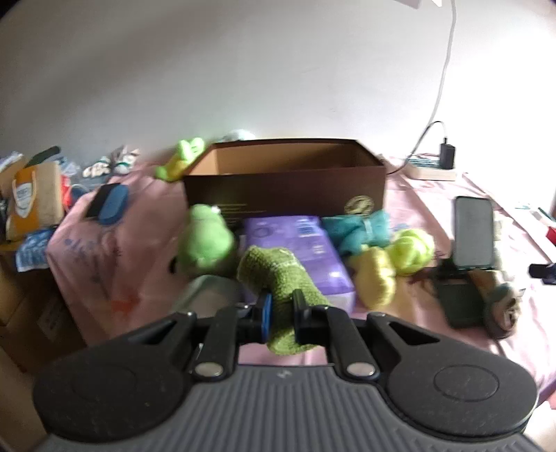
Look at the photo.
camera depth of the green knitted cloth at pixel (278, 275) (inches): 5.2
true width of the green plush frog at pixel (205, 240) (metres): 0.073
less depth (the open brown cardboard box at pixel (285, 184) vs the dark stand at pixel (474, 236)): dark stand
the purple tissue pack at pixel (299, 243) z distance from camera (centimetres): 29.5
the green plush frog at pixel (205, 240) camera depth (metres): 0.289
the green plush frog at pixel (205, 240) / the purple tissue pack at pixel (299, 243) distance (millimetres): 108
